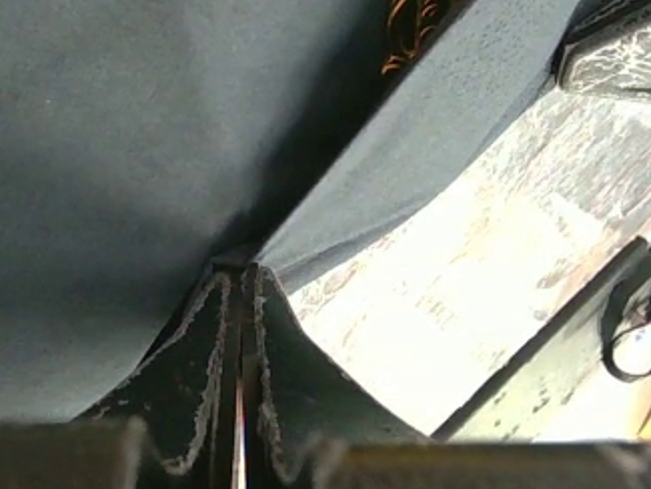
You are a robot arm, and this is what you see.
the spot at pixel (577,381) distance from viewpoint (mm): 454
camera depth of the spot at pixel (23,305) (mm): 114
z offset the spot at pixel (609,45) from the spot at pixel (281,193) (mm): 41
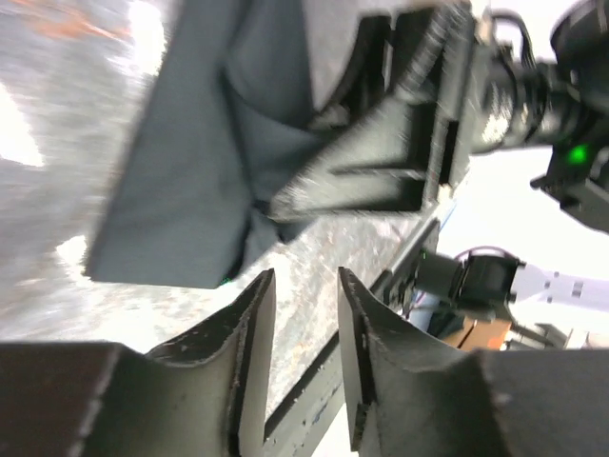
the spot at pixel (459,304) distance from viewpoint (mm): 493
camera depth of the spot at pixel (404,294) (mm): 531
z offset the spot at pixel (360,257) from the spot at pixel (575,199) (mm): 152
